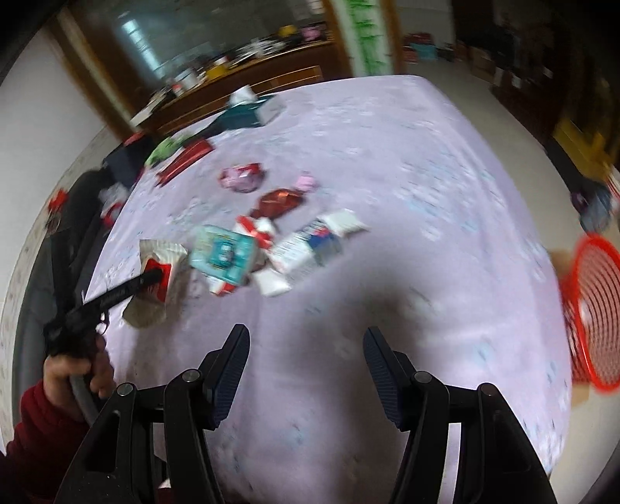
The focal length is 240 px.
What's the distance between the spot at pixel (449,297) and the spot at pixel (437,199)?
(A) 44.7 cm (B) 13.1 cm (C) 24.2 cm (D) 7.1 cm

B

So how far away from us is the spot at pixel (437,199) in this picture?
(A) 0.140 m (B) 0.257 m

B

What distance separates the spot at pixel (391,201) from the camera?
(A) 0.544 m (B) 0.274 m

B

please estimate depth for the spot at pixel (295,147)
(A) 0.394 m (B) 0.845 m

A

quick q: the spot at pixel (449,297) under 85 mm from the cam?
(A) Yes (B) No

B

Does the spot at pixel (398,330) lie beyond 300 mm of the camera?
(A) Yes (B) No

B

